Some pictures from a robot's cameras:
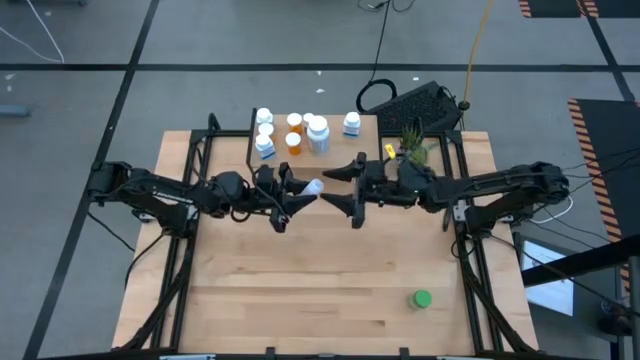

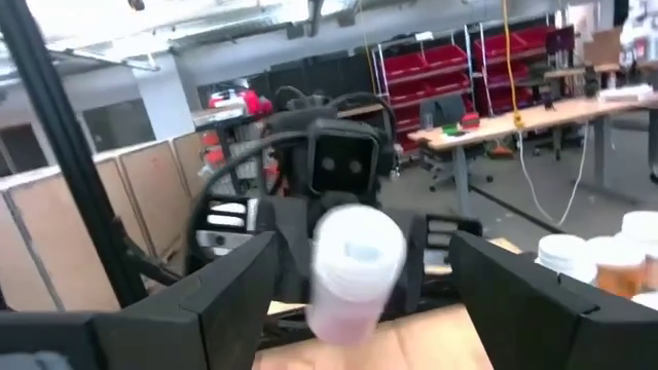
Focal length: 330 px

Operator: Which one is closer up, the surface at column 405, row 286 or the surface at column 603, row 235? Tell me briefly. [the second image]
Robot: The surface at column 405, row 286.
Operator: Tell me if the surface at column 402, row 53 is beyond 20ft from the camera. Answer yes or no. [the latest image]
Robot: No.
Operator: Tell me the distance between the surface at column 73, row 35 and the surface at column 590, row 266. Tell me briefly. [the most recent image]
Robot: Roughly 16.4ft in a straight line.
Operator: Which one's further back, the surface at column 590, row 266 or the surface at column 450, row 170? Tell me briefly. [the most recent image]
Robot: Looks like the surface at column 450, row 170.
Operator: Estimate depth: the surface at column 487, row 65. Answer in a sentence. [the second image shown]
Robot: It's roughly 13.6ft from the lens.
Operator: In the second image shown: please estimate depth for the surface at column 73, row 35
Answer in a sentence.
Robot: I'd say 12.3ft.
